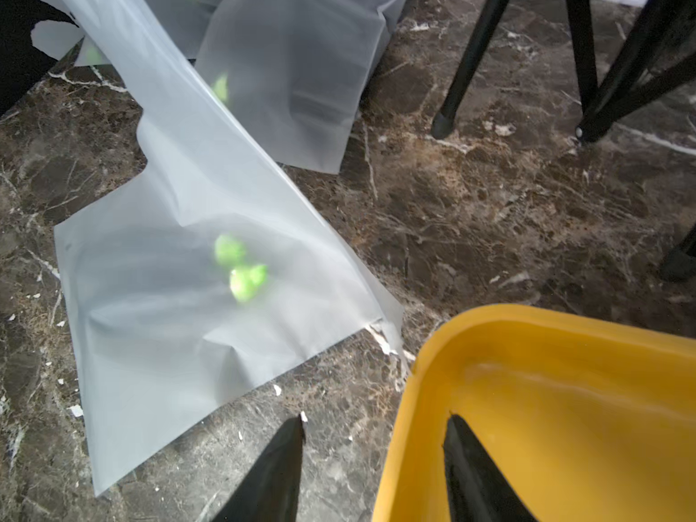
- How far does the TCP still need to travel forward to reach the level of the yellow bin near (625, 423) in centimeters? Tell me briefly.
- Roughly 5.9 cm ahead of the tips.
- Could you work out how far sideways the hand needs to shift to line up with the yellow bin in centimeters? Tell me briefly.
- Close to 15.2 cm to the right.
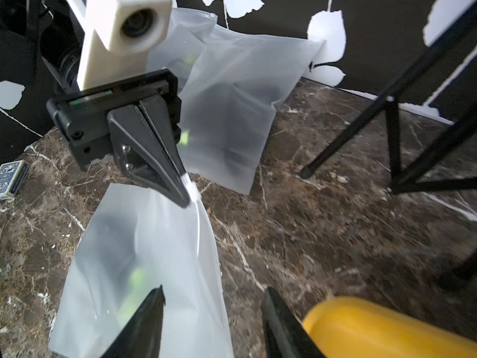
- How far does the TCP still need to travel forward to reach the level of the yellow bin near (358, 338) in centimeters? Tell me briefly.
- Roughly 6.4 cm ahead of the tips.
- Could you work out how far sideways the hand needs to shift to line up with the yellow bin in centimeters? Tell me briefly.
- Close to 16.2 cm to the right.
